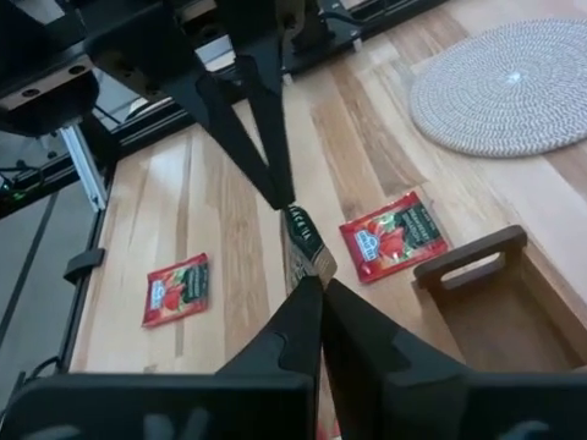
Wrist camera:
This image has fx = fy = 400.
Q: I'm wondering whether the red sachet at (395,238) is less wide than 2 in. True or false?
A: false
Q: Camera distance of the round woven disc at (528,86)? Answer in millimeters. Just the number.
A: 373
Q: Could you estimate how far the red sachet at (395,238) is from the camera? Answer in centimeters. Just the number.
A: 33.8
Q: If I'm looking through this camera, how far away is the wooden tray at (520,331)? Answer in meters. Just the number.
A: 0.255
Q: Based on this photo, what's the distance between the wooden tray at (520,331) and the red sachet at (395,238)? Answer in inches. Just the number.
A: 4.6
